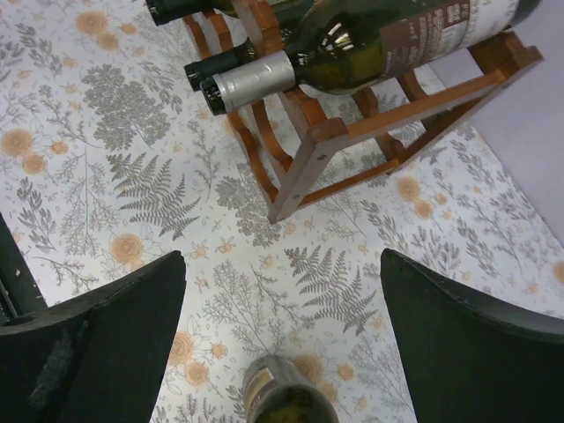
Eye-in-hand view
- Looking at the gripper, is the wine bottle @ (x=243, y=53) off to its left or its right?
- Left
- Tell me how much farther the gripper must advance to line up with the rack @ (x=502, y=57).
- Around 227 mm
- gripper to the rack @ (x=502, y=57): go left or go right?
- Right
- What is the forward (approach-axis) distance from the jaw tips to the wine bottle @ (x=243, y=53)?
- Around 302 mm
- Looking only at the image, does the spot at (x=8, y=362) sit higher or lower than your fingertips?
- Lower
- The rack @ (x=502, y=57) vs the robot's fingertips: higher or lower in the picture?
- Higher
